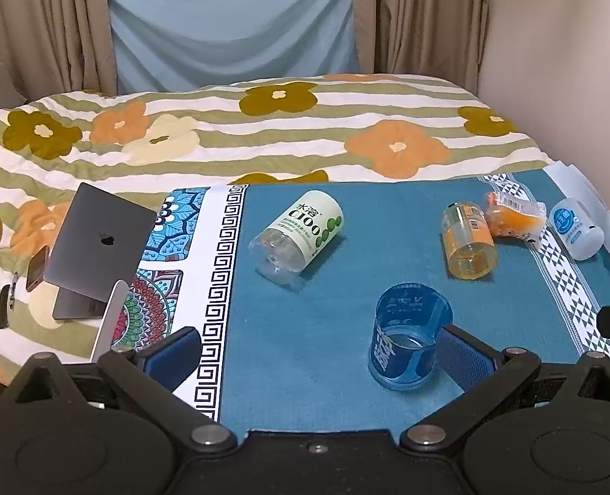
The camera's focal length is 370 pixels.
<question>Tell me if the flowered bedspread at (228, 136) is farther away than the teal tablecloth at (326, 347). Write 1 for yes and 0 for no.</question>
<answer>1</answer>
<question>Tell me if the point at (289, 94) is farther away than the white-blue bottle at (576, 230). Write 1 for yes and 0 for no.</question>
<answer>1</answer>
<question>Tell me if the laptop at (91, 254) is farther away than the orange snack packet at (515, 215). Write 1 for yes and 0 for no.</question>
<answer>1</answer>
<question>Tell me if the point at (302, 235) is farther away than the point at (340, 76). Write 1 for yes and 0 for no.</question>
<answer>0</answer>
